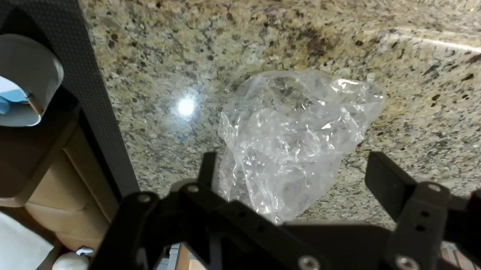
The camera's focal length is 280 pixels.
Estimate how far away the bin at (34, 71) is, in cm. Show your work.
Actual span ≈ 44.6 cm
Opposite edges: (32, 39), (32, 126)
Span in pixels = 126 − 39 = 87 px
Distance from the camera = focal length × actual span / span in pixels = 280 × 44.6 / 87 = 143.5 cm
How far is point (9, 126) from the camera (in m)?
1.477
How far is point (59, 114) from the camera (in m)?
1.653
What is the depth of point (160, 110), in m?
0.373
